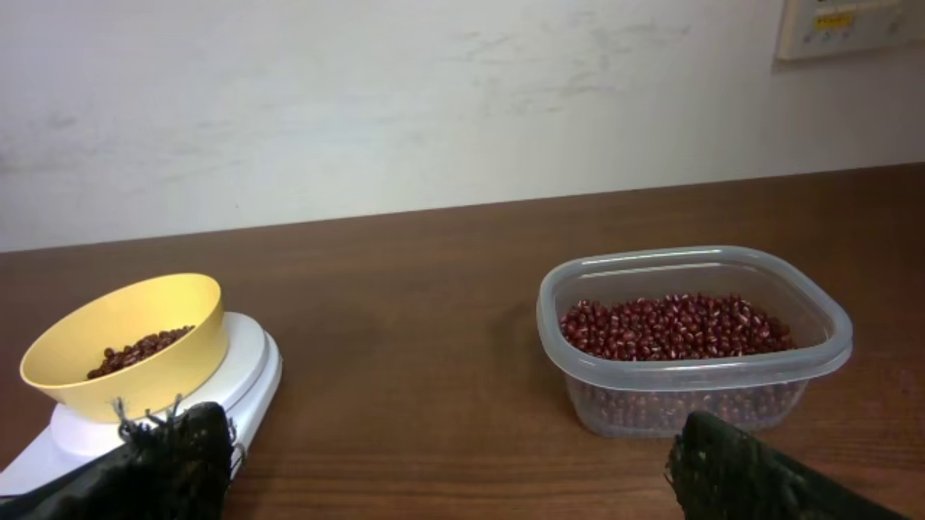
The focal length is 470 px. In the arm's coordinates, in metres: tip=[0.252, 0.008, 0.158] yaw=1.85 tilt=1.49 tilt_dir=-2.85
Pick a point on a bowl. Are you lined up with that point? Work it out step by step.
Bowl: at (168, 302)
Going straight down, the gripper lands: below the picture
Gap right in the picture ≈ -0.246 m
Gap up in the picture ≈ 0.234 m
Picture right, in the arm's axes = (cos(yaw), sin(yaw)) = (cos(1.85), sin(1.85)) = (-0.276, 0.961)
Picture up, in the arm's axes = (-sin(yaw), cos(yaw)) = (-0.961, -0.276)
Move = gap right · picture right + gap up · picture up = -0.246 · (-0.276, 0.961) + 0.234 · (-0.961, -0.276) = (-0.157, -0.301) m
Target = tip + move = (0.252, 0.008) + (-0.157, -0.301) = (0.095, -0.293) m
Length of the move = √((-0.157)² + (-0.301)²) = 0.339 m
Lined up (within 0.02 m)? 0.339 ≥ 0.02, so no
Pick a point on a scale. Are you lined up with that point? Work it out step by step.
Scale: at (75, 439)
Going straight down, the gripper lands: below the picture
Gap right in the picture ≈ -0.266 m
Gap up in the picture ≈ 0.133 m
Picture right, in the arm's axes = (cos(yaw), sin(yaw)) = (cos(1.85), sin(1.85)) = (-0.276, 0.961)
Picture up, in the arm's axes = (-sin(yaw), cos(yaw)) = (-0.961, -0.276)
Move = gap right · picture right + gap up · picture up = -0.266 · (-0.276, 0.961) + 0.133 · (-0.961, -0.276) = (-0.054, -0.292) m
Target = tip + move = (0.252, 0.008) + (-0.054, -0.292) = (0.198, -0.284) m
Length of the move = √((-0.054)² + (-0.292)²) = 0.297 m
Lined up (within 0.02 m)? 0.297 ≥ 0.02, so no
